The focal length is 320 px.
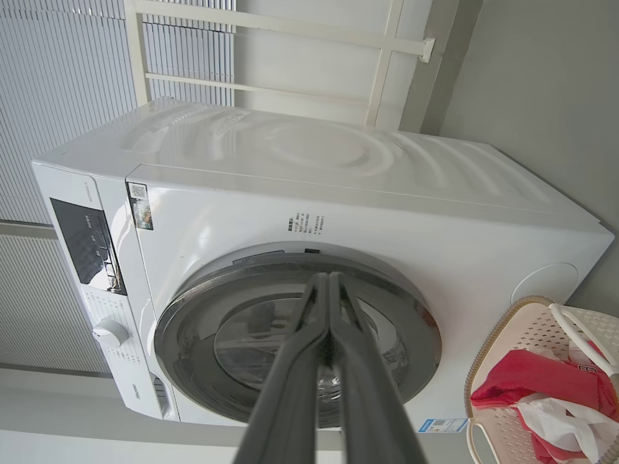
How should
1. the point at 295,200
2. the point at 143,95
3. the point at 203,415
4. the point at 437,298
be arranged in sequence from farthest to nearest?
the point at 143,95
the point at 203,415
the point at 437,298
the point at 295,200

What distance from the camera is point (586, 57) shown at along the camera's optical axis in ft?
1.682

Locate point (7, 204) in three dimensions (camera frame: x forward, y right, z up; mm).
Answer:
(1406, -1365, 123)

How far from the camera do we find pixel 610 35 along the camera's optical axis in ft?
1.533

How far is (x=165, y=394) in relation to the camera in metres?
0.655

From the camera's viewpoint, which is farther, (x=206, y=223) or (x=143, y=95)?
(x=143, y=95)

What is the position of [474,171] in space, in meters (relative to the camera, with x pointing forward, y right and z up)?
(0.548, 0.292, 0.107)

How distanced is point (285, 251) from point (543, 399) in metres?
0.372

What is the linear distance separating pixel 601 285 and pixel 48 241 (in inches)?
77.92

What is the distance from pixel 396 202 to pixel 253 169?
0.205m

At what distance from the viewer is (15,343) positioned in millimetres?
1817

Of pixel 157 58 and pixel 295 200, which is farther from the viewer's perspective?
pixel 157 58

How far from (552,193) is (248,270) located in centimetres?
50.0

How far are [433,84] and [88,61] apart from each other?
120.1 cm

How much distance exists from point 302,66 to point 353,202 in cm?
86.6

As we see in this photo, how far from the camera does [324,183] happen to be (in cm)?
43.8

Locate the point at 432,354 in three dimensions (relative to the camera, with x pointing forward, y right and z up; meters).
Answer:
(0.495, 0.194, -0.194)

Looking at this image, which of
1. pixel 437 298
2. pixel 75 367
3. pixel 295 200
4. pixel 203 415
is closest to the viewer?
pixel 295 200

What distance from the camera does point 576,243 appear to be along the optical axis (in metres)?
0.421

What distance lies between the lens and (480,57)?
2.788ft

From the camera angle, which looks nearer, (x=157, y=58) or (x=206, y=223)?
(x=206, y=223)

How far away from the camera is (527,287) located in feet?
1.529

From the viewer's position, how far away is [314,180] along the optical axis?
17.56 inches
